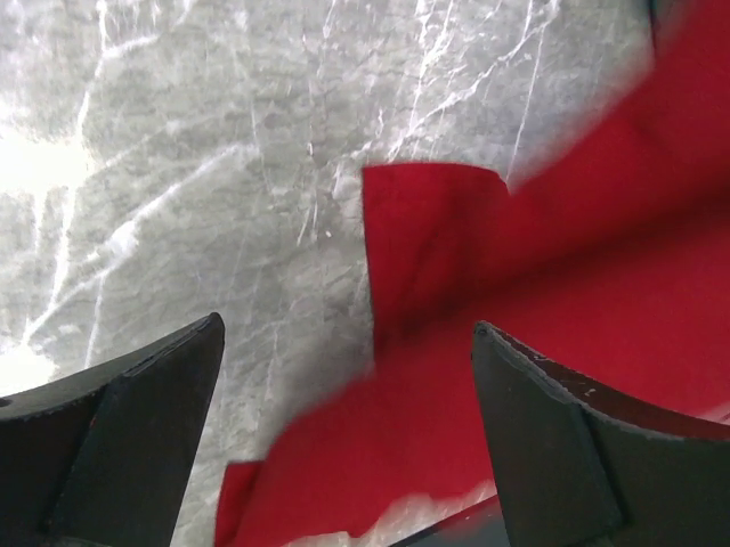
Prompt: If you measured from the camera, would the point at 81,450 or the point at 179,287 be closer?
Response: The point at 81,450.

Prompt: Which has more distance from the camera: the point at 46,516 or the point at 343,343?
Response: The point at 343,343.

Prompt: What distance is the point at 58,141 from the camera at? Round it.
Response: 22 centimetres.

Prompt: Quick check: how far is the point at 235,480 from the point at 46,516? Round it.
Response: 24 centimetres.

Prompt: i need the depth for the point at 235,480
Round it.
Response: 29 centimetres.

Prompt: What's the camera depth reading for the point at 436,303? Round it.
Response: 33 centimetres.

